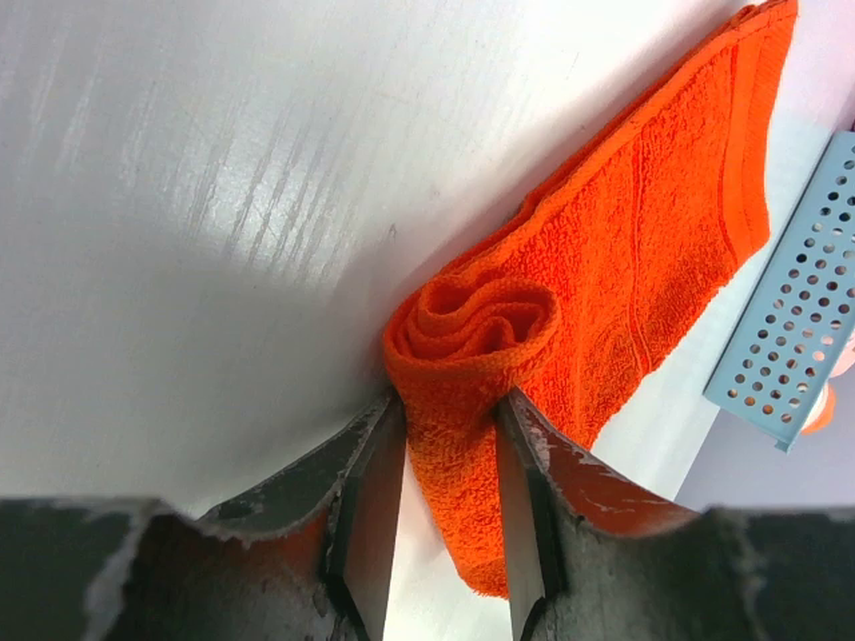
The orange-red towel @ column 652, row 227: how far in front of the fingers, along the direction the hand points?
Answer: 7.7 centimetres.
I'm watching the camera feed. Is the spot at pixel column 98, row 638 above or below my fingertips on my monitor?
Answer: Below.
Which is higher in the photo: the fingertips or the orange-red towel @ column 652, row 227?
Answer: The orange-red towel @ column 652, row 227.
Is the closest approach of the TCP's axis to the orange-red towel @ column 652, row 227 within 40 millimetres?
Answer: No.
